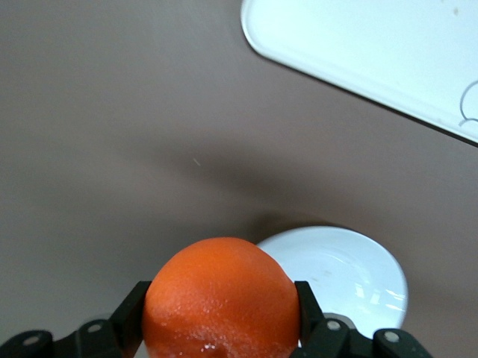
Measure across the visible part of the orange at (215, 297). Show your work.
Real size: about 7.0 cm
Edges: (146, 297), (297, 297)
Apparent size = 297 - 146 = 151 px
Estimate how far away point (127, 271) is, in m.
0.356
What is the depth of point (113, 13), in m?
0.275
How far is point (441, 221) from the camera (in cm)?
35.0
